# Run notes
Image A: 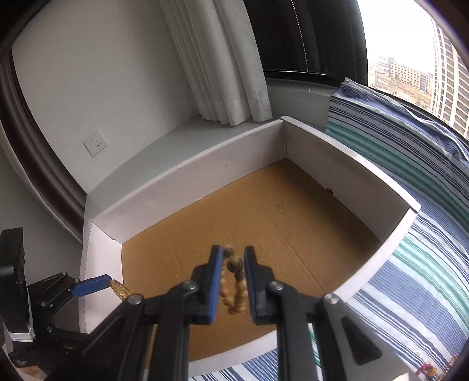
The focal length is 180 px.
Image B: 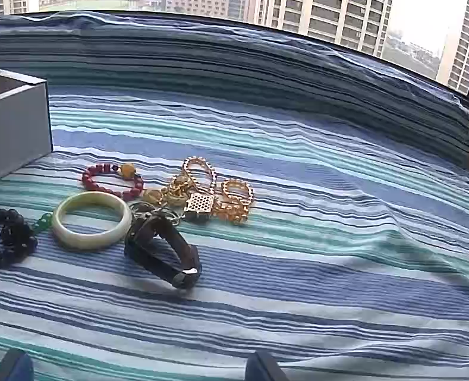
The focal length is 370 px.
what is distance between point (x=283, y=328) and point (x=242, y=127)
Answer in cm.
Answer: 38.1 cm.
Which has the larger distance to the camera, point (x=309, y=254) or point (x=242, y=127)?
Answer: Point (x=242, y=127).
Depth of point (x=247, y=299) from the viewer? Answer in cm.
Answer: 30.2 cm.
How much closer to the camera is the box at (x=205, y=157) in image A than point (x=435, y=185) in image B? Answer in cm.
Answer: 27.2 cm.
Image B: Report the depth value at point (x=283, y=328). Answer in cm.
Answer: 28.3 cm.
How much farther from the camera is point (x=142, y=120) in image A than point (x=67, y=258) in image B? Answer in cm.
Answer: 36.5 cm.
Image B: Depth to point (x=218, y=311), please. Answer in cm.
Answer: 28.4 cm.
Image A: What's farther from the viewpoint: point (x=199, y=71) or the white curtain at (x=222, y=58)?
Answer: Point (x=199, y=71).
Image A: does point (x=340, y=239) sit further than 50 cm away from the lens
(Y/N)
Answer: N.
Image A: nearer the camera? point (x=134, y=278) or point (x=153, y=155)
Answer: Point (x=134, y=278).
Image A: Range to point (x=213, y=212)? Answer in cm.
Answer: 35.2 cm.
